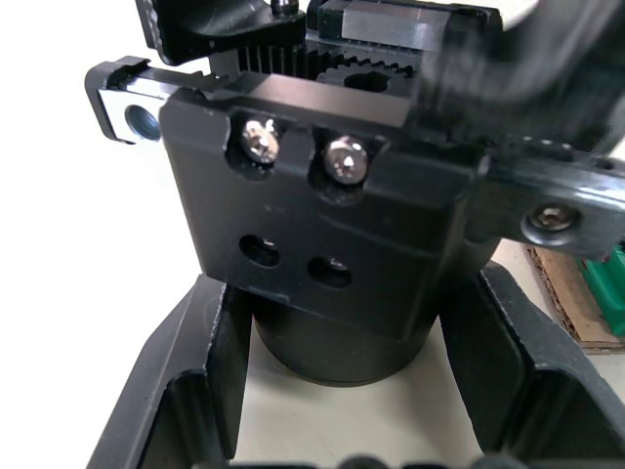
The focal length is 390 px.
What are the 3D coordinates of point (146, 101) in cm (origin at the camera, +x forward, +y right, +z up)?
(6.0, -2.5, 2.0)

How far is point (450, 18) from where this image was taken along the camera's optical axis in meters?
0.064

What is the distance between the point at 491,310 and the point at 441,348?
0.106ft

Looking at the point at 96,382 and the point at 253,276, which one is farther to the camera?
the point at 96,382

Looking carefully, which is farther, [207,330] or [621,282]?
[621,282]

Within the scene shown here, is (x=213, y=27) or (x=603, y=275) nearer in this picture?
(x=213, y=27)

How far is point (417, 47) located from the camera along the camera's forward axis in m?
0.066

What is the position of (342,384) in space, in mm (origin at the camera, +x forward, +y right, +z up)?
(85, 7, -34)

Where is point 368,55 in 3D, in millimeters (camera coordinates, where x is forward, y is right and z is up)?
(65, 10, 29)

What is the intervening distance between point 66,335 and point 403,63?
0.315ft

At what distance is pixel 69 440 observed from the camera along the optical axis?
0.252 ft

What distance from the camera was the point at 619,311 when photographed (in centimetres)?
9.2

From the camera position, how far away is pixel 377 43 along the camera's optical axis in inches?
2.66

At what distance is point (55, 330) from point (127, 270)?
22 mm

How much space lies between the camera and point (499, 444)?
0.063 meters

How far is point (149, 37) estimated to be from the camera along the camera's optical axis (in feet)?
0.192

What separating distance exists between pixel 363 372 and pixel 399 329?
0.090 feet

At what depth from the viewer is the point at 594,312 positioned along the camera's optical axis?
0.318 feet

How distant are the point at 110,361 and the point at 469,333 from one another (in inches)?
3.07

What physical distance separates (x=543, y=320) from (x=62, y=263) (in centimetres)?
11.7

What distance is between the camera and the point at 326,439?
0.079m
